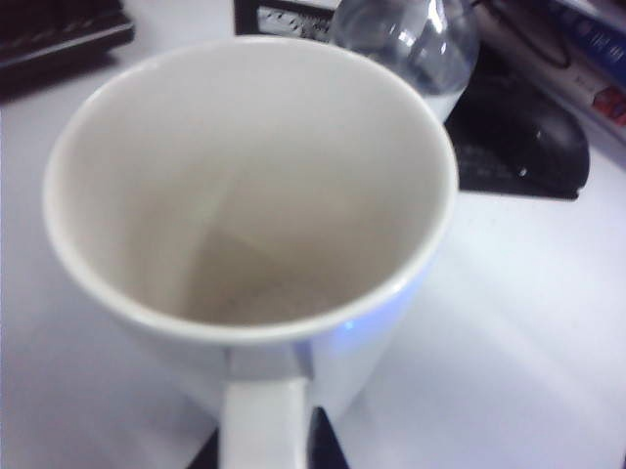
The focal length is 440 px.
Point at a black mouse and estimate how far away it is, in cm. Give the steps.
Pixel: (510, 117)
Opposite edges: (500, 158), (548, 98)
Span in pixels = √((548 − 500)² + (158 − 98)²) = 77 px
Actual span ≈ 5.7 cm
Distance from the camera = focal length × actual span / span in pixels = 440 × 5.7 / 77 = 32.6 cm
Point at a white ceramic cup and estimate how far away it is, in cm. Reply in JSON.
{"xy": [248, 192], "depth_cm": 14.5}
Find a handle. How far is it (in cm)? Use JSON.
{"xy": [266, 412], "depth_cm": 7.6}
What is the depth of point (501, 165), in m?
0.327
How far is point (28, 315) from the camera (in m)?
0.178
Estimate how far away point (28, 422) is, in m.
0.157
